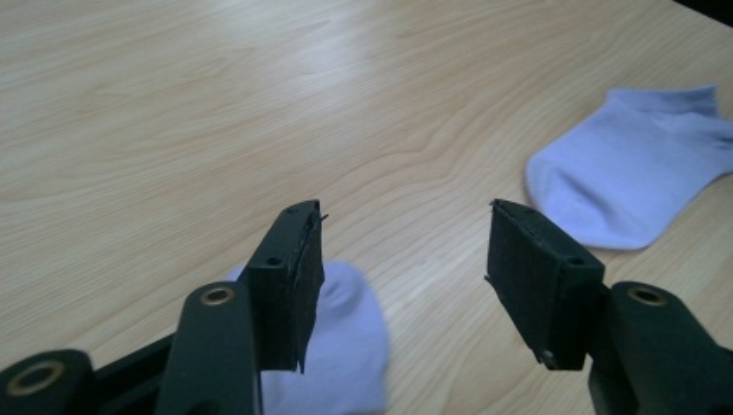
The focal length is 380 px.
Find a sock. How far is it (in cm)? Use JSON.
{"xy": [621, 172], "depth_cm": 24.0}
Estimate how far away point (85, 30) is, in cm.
29.9
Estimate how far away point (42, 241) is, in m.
0.20
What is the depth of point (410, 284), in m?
0.19
